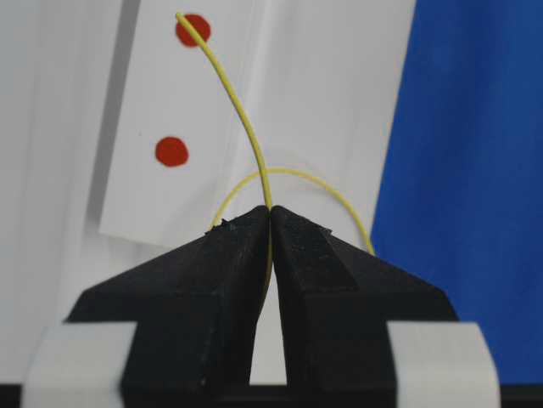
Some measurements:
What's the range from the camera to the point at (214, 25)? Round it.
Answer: 10 in.
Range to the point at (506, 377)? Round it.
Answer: 12 in.
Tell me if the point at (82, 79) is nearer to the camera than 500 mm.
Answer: Yep.
